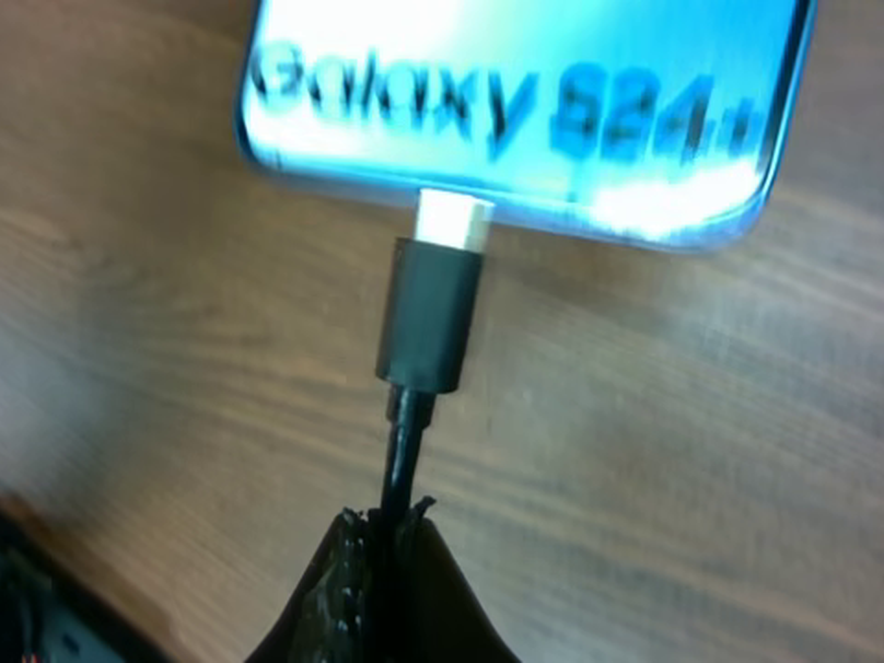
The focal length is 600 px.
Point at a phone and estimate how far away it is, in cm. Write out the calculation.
Location: (592, 111)
Edge pixels: (238, 125), (787, 125)
Size in pixels = 787 - 238 = 549 px
Real size ≈ 7.4 cm
Depth = focal length * real size / size in pixels = 600 * 7.4 / 549 = 8.1 cm
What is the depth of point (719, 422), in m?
0.260
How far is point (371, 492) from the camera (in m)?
0.319
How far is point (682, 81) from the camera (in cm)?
7.3
